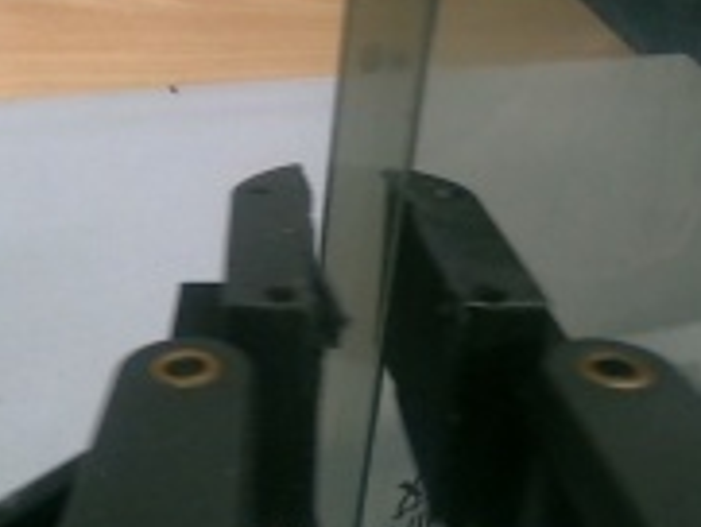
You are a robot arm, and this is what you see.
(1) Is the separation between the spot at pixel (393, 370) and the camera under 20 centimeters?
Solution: yes
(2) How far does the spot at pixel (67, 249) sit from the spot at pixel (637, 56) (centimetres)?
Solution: 13.9 centimeters
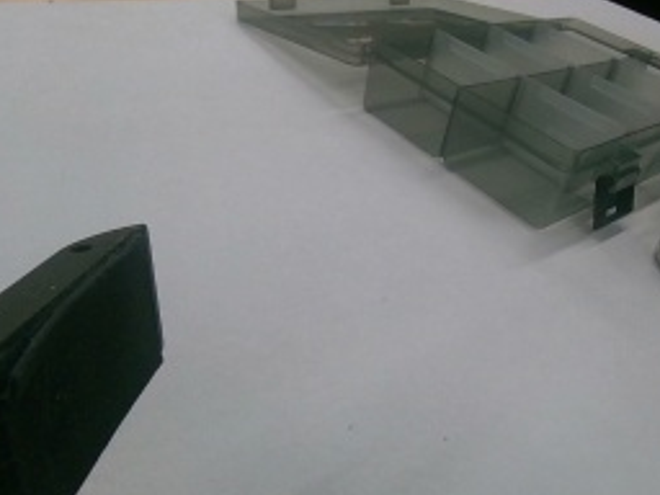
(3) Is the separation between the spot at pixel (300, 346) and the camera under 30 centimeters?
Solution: yes
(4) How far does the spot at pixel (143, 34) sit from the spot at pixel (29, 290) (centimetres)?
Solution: 31.6 centimeters
